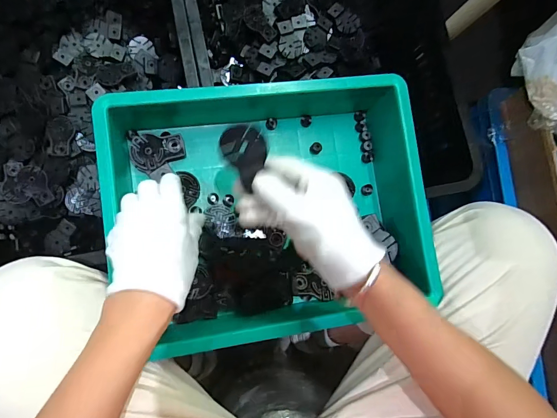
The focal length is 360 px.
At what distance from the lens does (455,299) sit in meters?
0.385

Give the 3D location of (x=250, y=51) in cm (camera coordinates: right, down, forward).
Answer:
(-4.8, -26.6, 60.3)

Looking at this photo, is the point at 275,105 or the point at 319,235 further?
the point at 275,105

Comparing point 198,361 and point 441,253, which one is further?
point 198,361

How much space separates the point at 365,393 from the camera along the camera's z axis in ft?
1.380

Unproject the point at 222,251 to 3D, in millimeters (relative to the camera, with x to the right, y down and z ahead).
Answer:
(-67, 51, 424)

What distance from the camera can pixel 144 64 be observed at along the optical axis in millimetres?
574

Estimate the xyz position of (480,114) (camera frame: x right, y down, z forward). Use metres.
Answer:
(0.347, -0.163, 0.637)

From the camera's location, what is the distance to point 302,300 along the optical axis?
438mm

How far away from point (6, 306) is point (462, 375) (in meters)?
0.394

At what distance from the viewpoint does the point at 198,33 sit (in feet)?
1.509

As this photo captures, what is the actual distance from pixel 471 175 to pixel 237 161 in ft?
1.211

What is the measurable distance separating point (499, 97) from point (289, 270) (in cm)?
48.7

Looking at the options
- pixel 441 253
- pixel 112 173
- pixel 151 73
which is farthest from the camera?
pixel 151 73

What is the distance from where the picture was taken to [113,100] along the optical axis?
350 mm

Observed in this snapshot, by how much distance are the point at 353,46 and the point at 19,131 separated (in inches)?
22.11

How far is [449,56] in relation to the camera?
532 mm

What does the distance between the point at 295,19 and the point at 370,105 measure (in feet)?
0.841

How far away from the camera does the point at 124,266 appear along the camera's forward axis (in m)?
0.296

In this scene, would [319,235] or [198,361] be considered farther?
[198,361]

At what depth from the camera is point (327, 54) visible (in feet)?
2.005

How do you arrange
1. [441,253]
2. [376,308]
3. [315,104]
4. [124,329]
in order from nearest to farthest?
[124,329] → [376,308] → [441,253] → [315,104]

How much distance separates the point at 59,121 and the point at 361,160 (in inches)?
17.74
